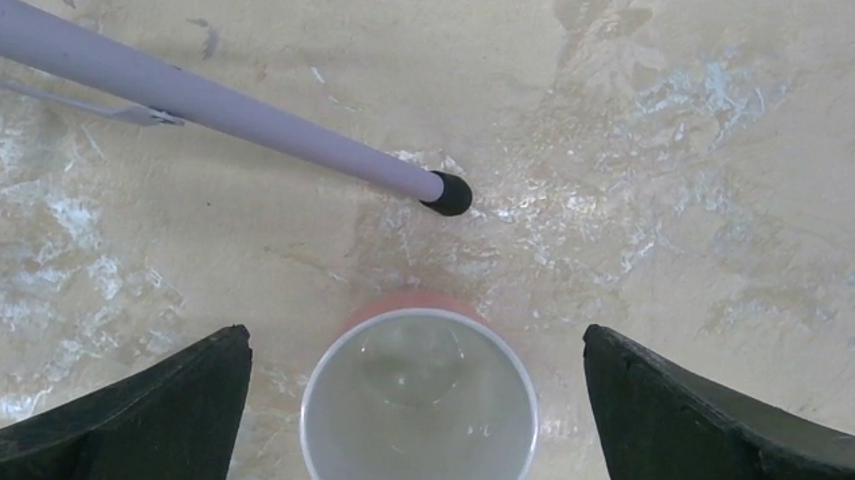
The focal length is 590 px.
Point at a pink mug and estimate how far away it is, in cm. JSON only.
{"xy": [420, 398], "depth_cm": 29.9}
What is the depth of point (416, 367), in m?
0.298
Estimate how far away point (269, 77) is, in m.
0.282
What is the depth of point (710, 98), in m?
0.292
